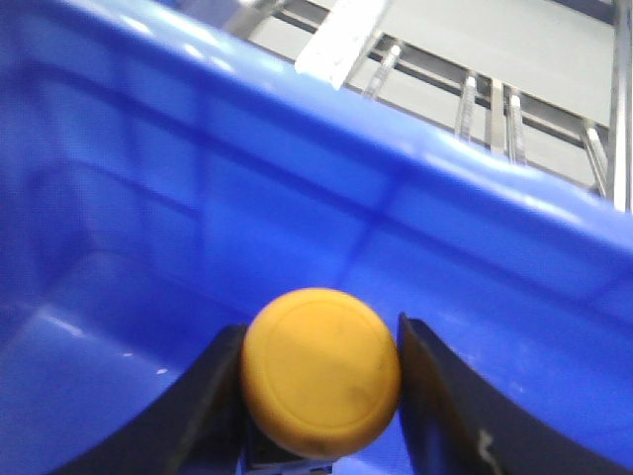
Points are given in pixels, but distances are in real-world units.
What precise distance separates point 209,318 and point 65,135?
11.7 cm

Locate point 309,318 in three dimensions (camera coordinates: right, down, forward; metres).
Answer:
(-0.001, 0.022, 0.114)

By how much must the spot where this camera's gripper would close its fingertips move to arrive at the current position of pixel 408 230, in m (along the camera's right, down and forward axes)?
(0.028, -0.031, 0.041)

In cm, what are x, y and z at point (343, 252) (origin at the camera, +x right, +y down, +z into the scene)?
(1.1, 1.0, 18.2)

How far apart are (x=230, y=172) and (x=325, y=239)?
0.04m

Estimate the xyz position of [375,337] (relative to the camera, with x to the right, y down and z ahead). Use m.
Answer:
(0.015, 0.026, 0.114)

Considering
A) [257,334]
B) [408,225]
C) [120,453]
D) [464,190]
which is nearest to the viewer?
[120,453]

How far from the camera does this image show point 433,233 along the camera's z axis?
0.15 meters

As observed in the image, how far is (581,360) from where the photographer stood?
0.591 feet

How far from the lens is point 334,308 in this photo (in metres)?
0.12

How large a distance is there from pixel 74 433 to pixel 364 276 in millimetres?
152

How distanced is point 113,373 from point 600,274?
0.21 m

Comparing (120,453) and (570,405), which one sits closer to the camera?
(120,453)

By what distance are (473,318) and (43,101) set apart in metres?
0.17

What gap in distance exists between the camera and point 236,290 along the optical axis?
0.24m

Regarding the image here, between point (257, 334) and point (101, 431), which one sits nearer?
point (257, 334)

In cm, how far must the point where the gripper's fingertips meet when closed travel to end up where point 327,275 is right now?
8.4

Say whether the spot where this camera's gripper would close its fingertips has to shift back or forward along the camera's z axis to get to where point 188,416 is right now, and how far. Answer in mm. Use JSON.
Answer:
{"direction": "back", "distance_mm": 40}

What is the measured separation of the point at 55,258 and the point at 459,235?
0.19 m

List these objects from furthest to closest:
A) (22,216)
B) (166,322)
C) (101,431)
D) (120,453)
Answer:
(166,322)
(101,431)
(22,216)
(120,453)

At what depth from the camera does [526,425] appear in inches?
2.81

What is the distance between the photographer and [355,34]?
0.43 m

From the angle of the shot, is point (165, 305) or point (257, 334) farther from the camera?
point (165, 305)

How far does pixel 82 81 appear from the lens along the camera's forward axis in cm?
16.3

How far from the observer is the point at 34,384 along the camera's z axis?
0.23m

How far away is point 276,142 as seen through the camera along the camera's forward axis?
0.489 ft

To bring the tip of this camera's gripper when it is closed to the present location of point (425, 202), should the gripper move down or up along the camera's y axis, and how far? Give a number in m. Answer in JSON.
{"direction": "up", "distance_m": 0.039}
